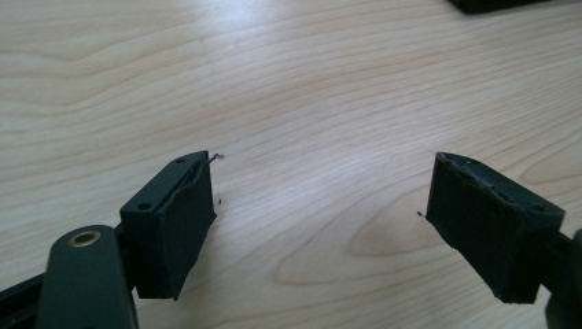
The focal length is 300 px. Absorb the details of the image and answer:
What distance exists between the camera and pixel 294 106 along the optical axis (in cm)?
13.6

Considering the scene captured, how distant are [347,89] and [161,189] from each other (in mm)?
104

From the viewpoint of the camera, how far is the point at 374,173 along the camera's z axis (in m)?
0.126

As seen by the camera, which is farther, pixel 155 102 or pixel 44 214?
pixel 155 102

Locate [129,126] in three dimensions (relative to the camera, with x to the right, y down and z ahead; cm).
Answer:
(-6.6, -1.5, 12.1)

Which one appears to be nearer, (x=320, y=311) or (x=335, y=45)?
(x=320, y=311)

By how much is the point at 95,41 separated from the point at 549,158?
223mm

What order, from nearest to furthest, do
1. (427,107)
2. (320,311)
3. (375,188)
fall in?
(320,311) → (375,188) → (427,107)

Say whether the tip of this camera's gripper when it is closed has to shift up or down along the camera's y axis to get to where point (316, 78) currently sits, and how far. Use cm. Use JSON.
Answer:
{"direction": "up", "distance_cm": 4.4}

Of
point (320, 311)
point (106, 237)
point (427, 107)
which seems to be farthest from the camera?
point (427, 107)

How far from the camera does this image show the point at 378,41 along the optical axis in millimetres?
164

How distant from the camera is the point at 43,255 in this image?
9.6 centimetres

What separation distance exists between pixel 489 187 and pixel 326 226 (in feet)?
0.186

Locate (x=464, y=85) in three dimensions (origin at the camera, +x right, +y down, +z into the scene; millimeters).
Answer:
(92, -42, 157)

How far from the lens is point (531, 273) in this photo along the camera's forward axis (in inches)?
2.53

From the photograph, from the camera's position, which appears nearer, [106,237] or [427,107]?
[106,237]

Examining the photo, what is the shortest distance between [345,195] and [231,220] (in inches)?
1.79

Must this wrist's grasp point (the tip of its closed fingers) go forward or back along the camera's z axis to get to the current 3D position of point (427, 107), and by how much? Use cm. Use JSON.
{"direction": "forward", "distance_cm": 3.5}

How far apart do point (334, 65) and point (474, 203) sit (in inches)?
3.96

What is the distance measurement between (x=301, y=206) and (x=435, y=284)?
0.056m

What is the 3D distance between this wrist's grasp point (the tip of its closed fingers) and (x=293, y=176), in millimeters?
13

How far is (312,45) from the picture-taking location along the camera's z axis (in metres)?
0.156

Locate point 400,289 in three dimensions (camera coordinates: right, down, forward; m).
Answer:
(0.039, 0.044, 0.105)

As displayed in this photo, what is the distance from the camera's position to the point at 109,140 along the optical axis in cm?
11.7

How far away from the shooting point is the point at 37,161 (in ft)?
0.360

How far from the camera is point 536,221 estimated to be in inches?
2.39

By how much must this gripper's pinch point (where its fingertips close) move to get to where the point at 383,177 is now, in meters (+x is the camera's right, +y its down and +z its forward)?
(0.029, 0.003, 0.014)
